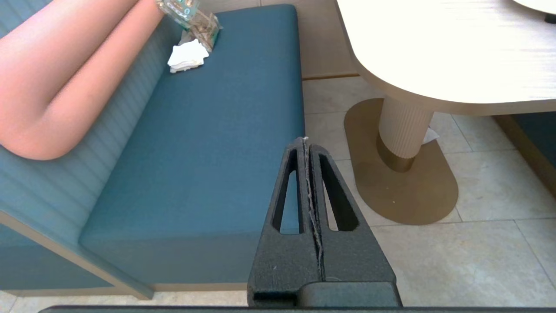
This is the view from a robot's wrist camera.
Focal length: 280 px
If you measured from the camera, would pixel x=516, y=122 or pixel x=462, y=72 be closer?
=> pixel x=462, y=72
Give me the difference in range between pixel x=298, y=69 and pixel x=425, y=31, the first being farther. (in centimeters) No need to be exact.
=> 51
Along the viewing direction, how far away is pixel x=465, y=138? (in centimeters) No need to be exact.
=> 126
which one closer to camera, pixel x=238, y=146 or pixel x=396, y=201?
=> pixel x=238, y=146
Estimate how far pixel x=298, y=69 lies from pixel x=465, y=138 in the physical scene. (in centimeters) No need to be exact.
=> 86
